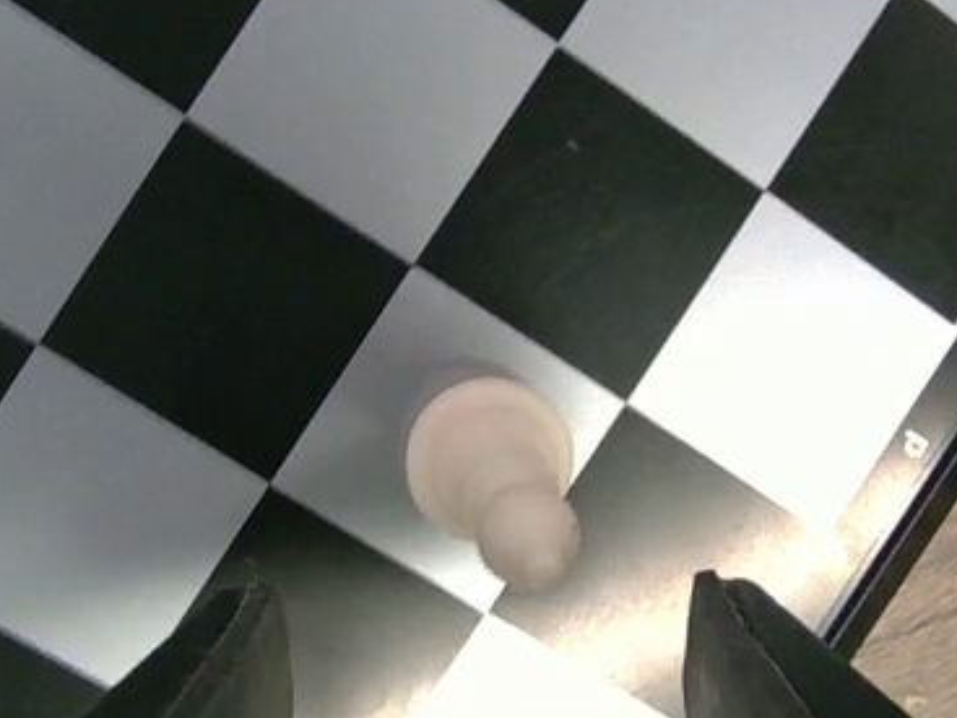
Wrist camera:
How far is the board at (x=193, y=53) from the fingertips, broken down into sideways, up-down and forward-back?
Left: 3.4 centimetres, up: 4.5 centimetres and forward: 4.5 centimetres.
displacement to the pawn at (x=487, y=459), fingertip origin, gripper axes
Left: 0.0 centimetres, up: 0.4 centimetres and forward: 2.4 centimetres.
